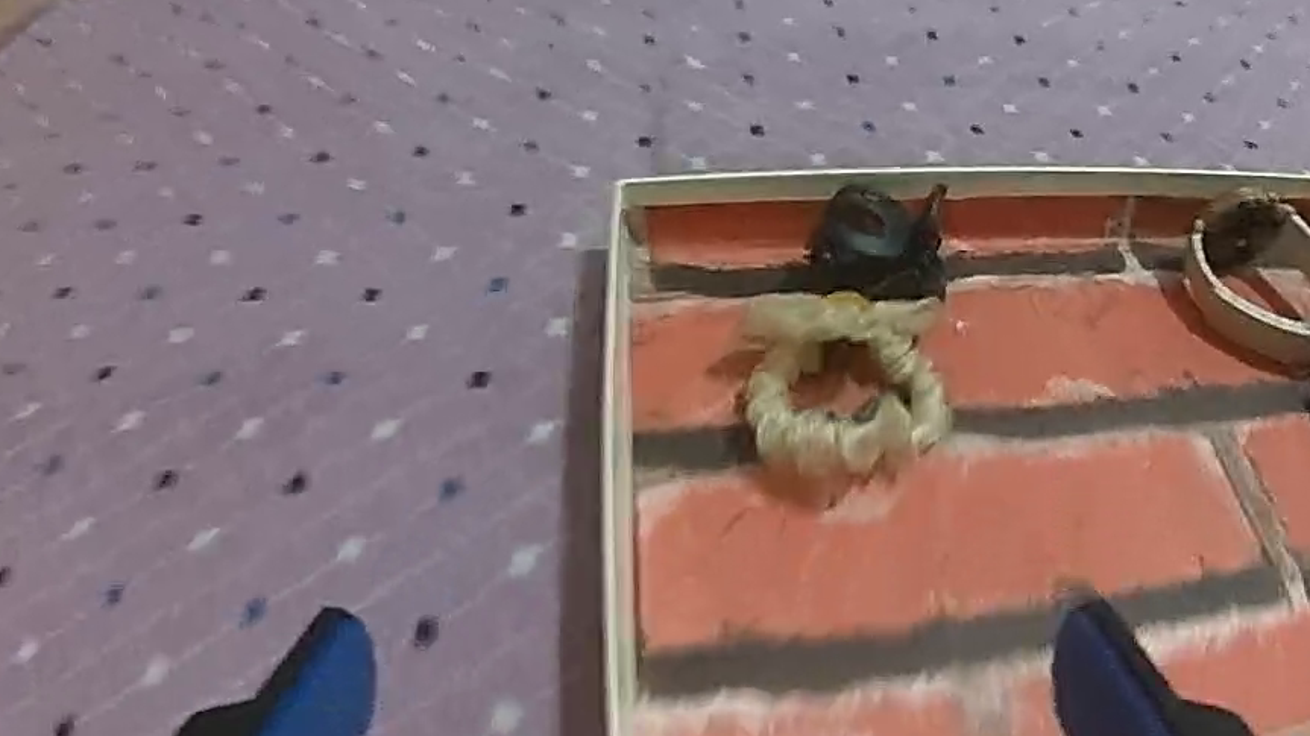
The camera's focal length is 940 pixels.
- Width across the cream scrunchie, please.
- Approximately 2.5 inches.
